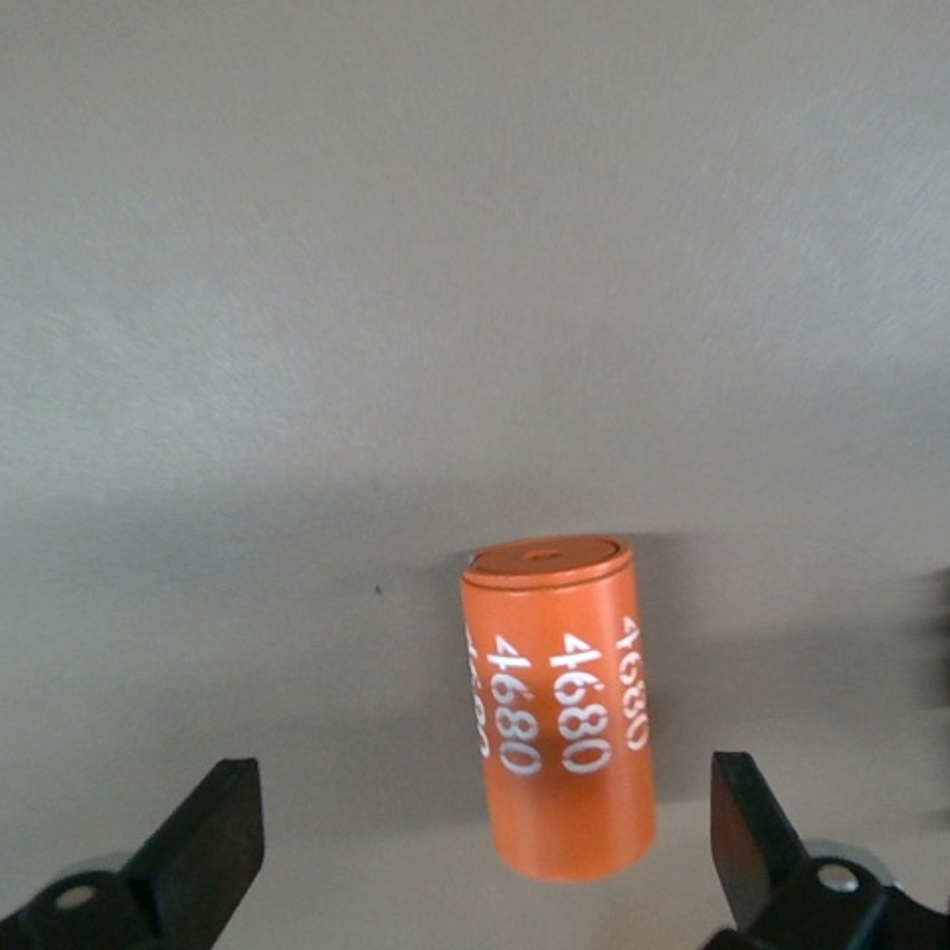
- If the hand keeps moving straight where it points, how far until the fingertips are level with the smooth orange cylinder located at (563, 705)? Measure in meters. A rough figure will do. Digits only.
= 0.02
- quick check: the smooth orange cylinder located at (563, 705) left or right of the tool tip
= right
